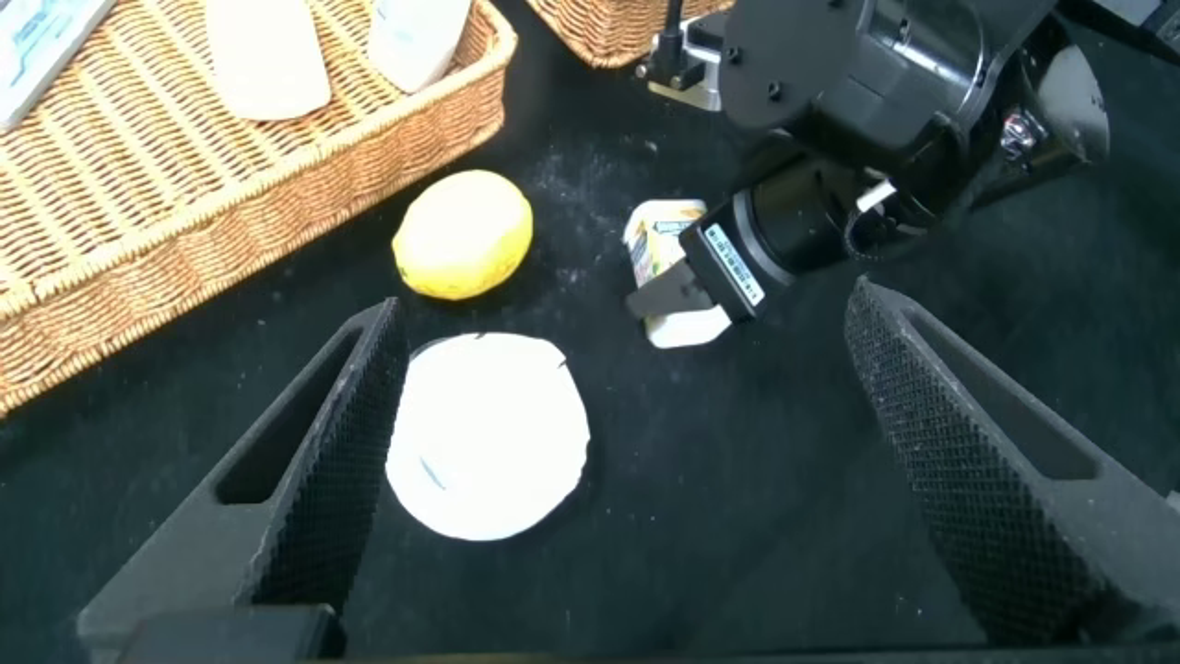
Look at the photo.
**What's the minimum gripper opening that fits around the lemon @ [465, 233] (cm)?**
7.9 cm

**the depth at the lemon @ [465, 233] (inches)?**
12.4 in

